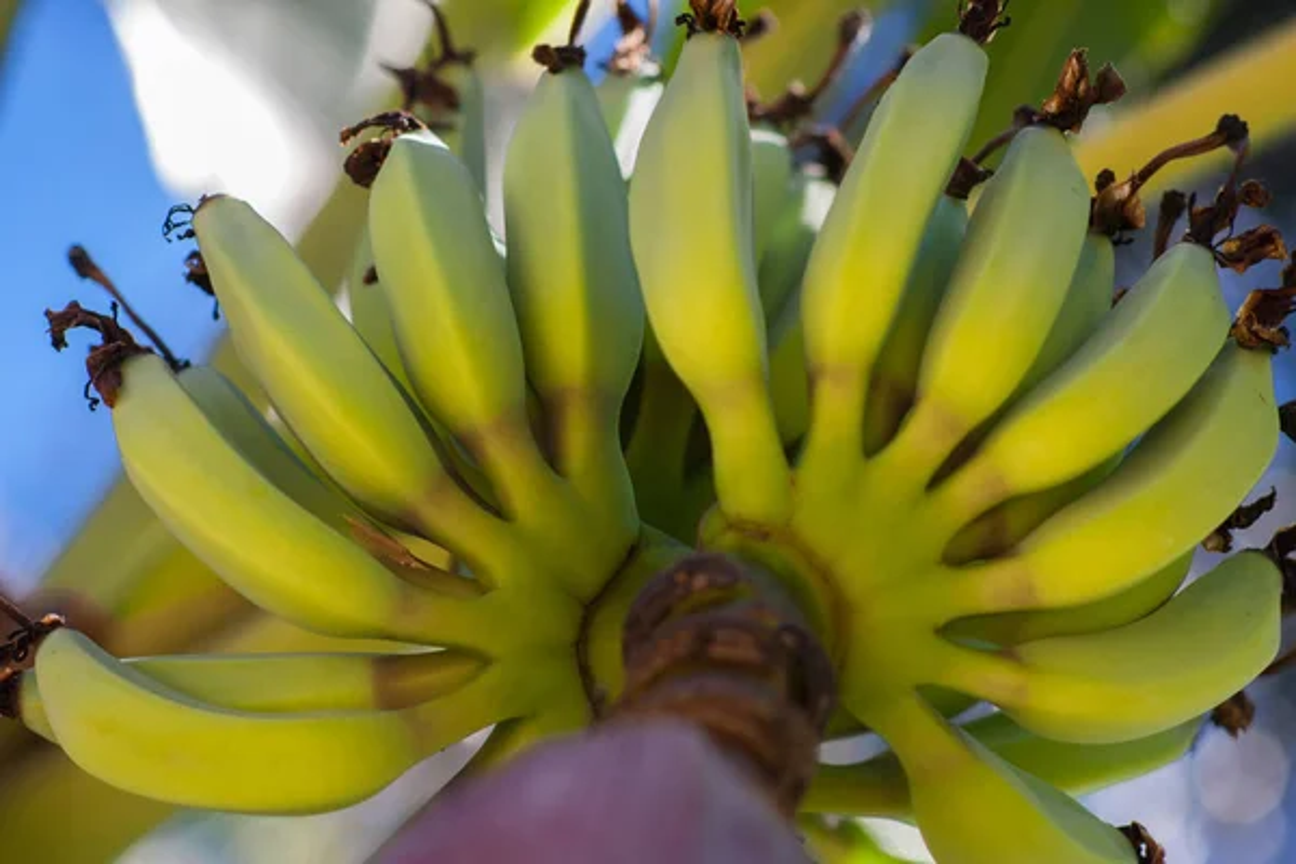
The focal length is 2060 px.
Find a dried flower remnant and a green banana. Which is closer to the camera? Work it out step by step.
Dried flower remnant: pixel (804, 93), depth ≈ 77.4 cm
Green banana: pixel (709, 271), depth ≈ 53.8 cm
Comparison: 53.8 < 77.4
Closer to the camera: green banana
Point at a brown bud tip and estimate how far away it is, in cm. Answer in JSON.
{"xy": [98, 355], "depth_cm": 56.7}
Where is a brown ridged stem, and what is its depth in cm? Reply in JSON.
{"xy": [731, 670], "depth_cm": 46.9}
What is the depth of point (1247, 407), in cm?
55.6
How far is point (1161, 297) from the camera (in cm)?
55.1
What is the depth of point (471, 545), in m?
0.569
